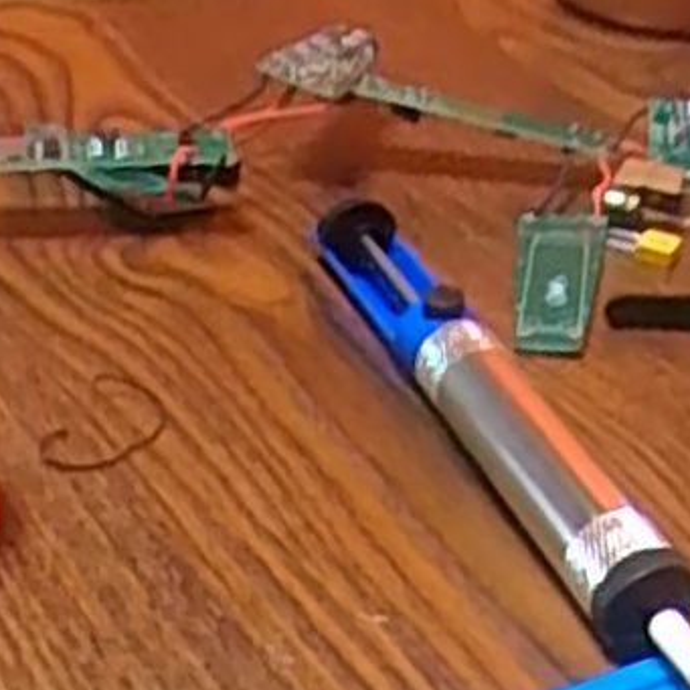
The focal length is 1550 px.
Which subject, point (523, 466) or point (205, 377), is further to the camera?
point (205, 377)

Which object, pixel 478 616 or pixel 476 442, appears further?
pixel 476 442

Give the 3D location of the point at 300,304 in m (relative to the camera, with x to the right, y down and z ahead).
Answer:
(-0.010, -0.010, 0.374)

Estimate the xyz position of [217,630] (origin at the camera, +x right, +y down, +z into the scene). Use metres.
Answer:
(-0.022, 0.049, 0.264)

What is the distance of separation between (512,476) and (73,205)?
0.534 ft

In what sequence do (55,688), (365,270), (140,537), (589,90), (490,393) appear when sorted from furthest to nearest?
(589,90)
(365,270)
(490,393)
(140,537)
(55,688)

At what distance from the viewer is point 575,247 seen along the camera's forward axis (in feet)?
1.315

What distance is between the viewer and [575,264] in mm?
393

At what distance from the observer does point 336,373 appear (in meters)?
0.348

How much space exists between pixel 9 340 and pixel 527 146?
16.8cm

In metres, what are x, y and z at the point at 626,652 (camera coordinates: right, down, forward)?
(0.048, 0.052, 0.258)

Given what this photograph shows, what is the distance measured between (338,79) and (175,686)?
23.3cm

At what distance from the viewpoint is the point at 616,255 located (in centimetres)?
39.9

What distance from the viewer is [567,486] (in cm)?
30.1

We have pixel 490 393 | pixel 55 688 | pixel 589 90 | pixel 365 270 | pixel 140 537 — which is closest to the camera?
pixel 55 688

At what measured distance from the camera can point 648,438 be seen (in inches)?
12.89

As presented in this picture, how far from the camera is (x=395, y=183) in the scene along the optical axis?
44.2cm

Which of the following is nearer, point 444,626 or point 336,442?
point 444,626

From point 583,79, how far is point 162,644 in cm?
34.1

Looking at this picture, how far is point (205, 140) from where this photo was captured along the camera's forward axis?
40.0cm

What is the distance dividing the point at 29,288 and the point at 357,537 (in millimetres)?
122

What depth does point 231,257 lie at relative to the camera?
1.296 ft

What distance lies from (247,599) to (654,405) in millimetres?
113
